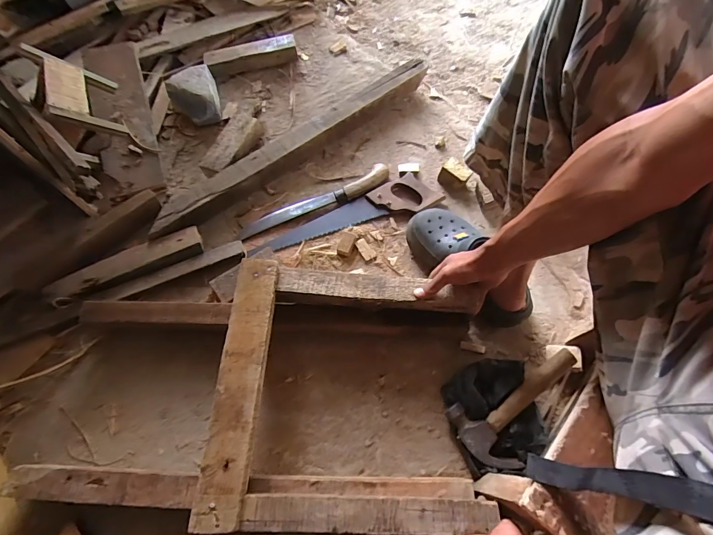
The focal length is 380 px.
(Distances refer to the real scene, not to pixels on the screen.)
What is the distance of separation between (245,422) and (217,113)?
2.345 feet

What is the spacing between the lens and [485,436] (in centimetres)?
58.8

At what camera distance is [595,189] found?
34.4cm

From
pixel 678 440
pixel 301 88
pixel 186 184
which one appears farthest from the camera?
pixel 301 88

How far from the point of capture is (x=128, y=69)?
0.88 meters

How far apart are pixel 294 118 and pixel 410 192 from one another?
350mm

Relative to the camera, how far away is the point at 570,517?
0.39 m

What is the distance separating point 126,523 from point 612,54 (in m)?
0.87

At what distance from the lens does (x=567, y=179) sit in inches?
14.43

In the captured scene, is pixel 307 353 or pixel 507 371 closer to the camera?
pixel 507 371

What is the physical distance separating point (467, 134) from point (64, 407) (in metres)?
0.99

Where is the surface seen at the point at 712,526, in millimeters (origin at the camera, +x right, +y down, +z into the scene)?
(244, 177, 260)

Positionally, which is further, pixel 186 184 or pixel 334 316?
pixel 186 184

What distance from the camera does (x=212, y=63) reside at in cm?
93.7

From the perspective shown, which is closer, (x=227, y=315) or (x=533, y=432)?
(x=533, y=432)

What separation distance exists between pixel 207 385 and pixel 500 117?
63.2 cm

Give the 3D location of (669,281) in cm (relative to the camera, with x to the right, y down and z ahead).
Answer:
(27.1, 1.2, 33.0)

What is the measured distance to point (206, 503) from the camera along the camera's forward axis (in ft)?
1.53

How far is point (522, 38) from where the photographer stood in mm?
1178

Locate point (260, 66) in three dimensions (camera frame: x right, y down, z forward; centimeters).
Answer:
(-24.3, -50.8, 96.4)

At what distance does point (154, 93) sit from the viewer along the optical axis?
933 millimetres

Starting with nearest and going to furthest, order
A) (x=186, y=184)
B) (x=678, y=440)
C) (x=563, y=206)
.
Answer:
(x=678, y=440)
(x=563, y=206)
(x=186, y=184)

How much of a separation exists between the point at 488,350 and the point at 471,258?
0.22m
